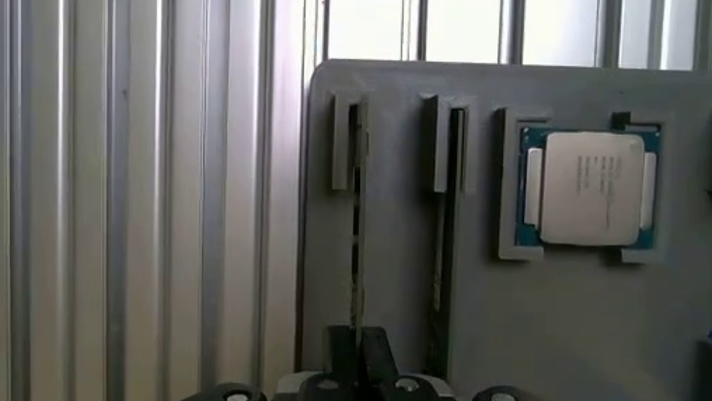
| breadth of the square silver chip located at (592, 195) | 3.7 centimeters. |
